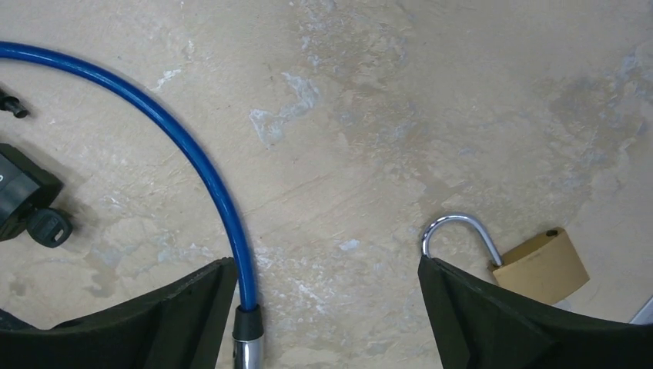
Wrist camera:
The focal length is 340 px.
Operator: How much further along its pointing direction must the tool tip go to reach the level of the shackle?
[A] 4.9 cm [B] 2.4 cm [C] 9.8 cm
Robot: C
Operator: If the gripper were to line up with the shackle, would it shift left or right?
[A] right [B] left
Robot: A
